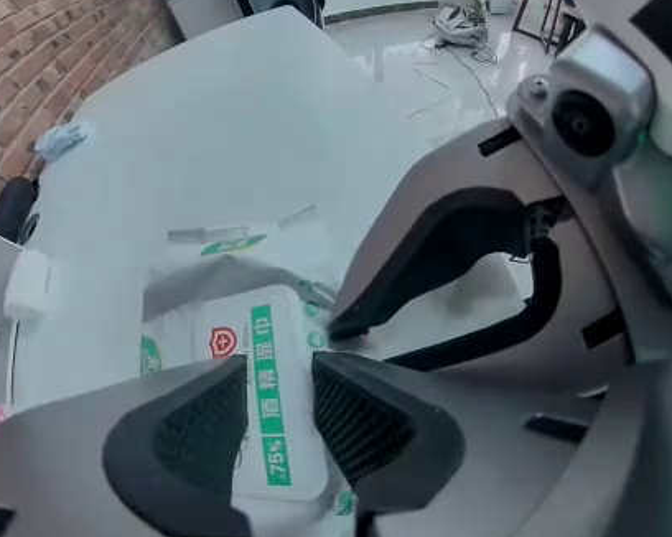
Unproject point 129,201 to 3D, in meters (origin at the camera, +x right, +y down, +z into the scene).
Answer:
(-0.210, -0.065, 0.192)

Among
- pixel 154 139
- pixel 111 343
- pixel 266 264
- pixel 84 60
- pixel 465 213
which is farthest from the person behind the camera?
pixel 84 60

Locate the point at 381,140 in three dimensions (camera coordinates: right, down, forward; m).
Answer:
(0.042, -0.108, 0.199)

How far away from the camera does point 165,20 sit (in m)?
0.998

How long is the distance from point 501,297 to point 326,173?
15.0 cm

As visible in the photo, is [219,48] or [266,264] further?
[219,48]

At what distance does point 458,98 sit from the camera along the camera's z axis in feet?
4.356

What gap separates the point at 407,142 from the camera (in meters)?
0.197

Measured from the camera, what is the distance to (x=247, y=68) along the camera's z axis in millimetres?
269

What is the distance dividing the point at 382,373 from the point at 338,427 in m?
0.029

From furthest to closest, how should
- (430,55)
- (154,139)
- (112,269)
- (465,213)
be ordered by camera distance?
1. (430,55)
2. (154,139)
3. (112,269)
4. (465,213)

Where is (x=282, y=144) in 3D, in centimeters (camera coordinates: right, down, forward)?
(-4.6, -11.3, 20.4)

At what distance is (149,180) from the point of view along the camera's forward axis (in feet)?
0.660

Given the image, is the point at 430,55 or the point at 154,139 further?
the point at 430,55

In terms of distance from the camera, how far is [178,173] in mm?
200

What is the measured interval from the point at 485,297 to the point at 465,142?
101 millimetres

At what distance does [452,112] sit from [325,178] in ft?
5.078

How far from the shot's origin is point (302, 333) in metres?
0.107

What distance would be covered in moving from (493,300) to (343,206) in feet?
0.381

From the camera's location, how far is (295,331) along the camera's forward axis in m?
0.107

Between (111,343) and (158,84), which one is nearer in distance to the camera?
(111,343)

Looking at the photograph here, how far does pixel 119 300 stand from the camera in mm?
155

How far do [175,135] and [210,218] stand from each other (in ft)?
0.492
